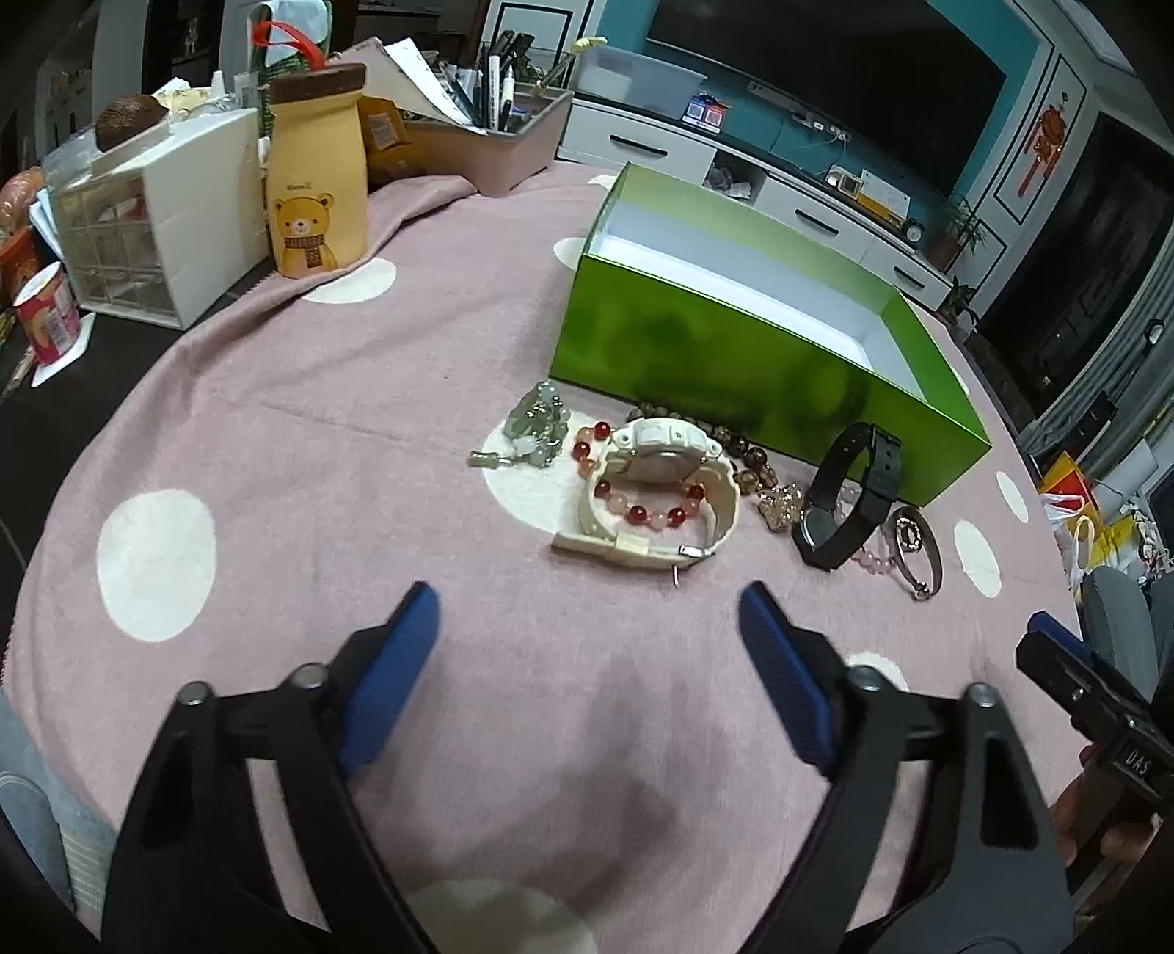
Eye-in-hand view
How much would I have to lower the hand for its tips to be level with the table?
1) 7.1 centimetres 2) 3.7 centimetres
2) 3.7 centimetres
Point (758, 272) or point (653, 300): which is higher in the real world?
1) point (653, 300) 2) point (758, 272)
1) point (653, 300)
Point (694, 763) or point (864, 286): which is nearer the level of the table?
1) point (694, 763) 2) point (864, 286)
1) point (694, 763)
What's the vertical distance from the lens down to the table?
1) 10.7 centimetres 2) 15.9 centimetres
2) 15.9 centimetres
